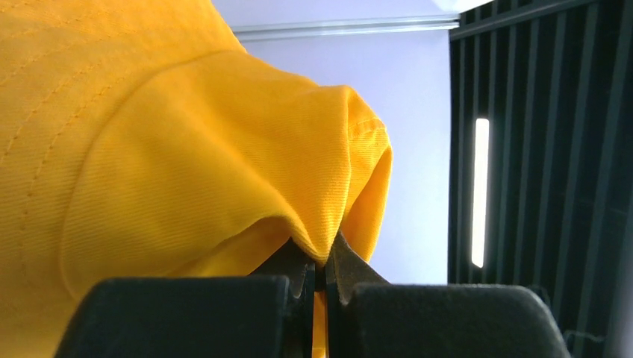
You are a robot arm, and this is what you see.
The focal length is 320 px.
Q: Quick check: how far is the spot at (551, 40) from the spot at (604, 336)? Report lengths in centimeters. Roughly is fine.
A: 150 cm
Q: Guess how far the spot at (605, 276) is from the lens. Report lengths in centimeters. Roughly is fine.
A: 154 cm
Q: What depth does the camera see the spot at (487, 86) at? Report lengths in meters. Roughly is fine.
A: 2.02 m
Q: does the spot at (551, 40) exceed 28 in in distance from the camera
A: yes
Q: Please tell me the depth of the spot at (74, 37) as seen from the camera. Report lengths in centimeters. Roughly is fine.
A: 9 cm
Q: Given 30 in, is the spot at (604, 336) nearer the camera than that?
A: no
